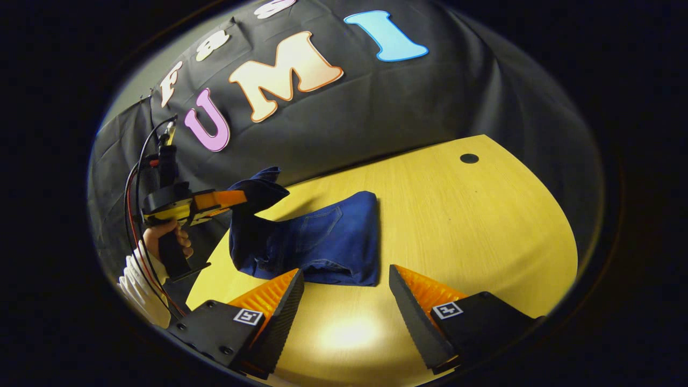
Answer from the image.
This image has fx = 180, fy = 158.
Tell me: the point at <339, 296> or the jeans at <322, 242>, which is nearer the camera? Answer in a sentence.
In the depth comparison of the point at <339, 296> and the jeans at <322, 242>, the closer one is the point at <339, 296>.
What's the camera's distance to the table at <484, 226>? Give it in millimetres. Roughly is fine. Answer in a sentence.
The table at <484, 226> is at a depth of 232 mm.
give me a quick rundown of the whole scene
A fisheye view looks over a light wooden surface with dark blue fabric on it, and the camera's own gripper fingers sit at the bottom edge. On the left, a hand holds another gripper up to the fabric. Behind it all is a dark cloth backdrop with colorful letters on it.
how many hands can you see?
One hand is visible.
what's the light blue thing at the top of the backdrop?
It's a letter I.
